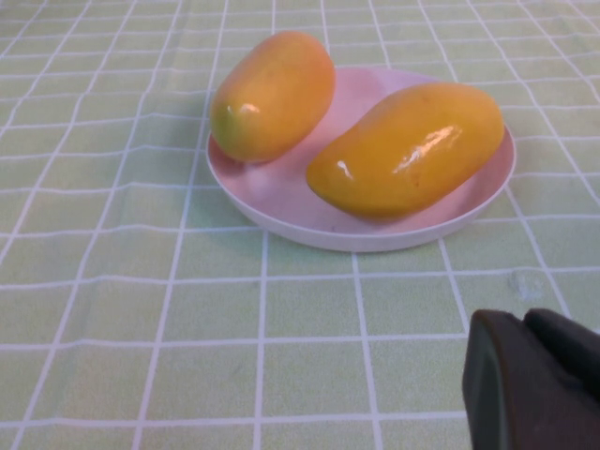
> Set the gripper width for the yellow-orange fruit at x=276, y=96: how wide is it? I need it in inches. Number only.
2.3
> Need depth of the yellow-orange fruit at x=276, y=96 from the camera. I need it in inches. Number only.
12.3
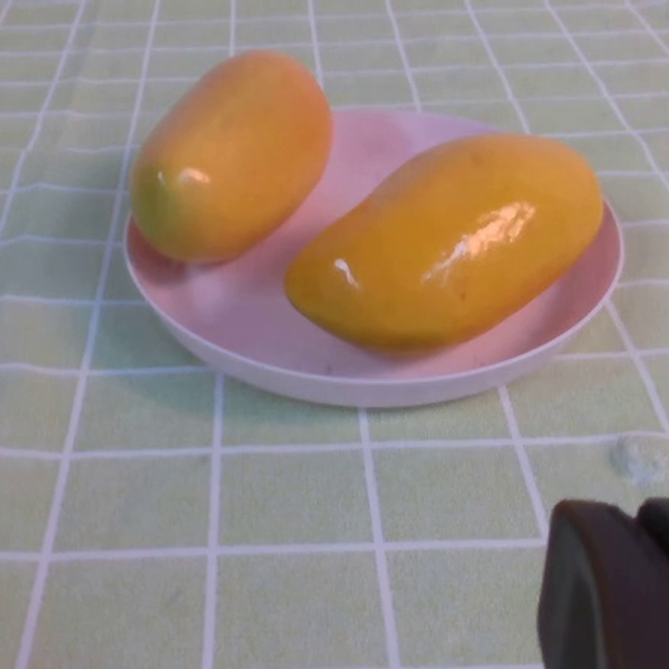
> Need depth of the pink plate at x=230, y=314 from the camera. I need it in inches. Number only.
13.4
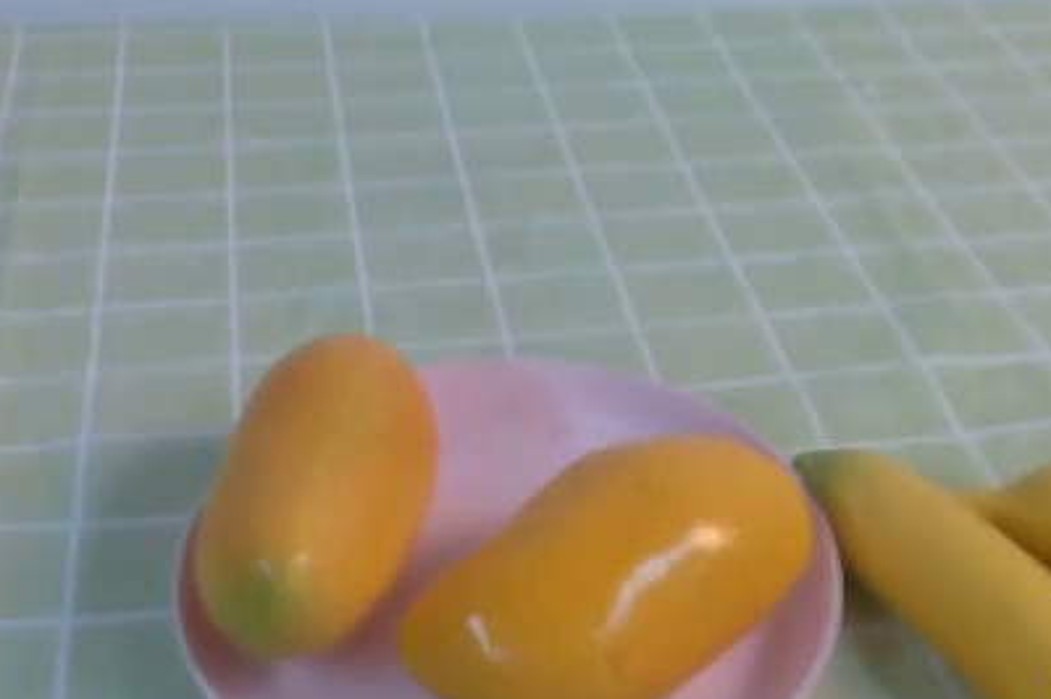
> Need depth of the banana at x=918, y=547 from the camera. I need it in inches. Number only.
17.6
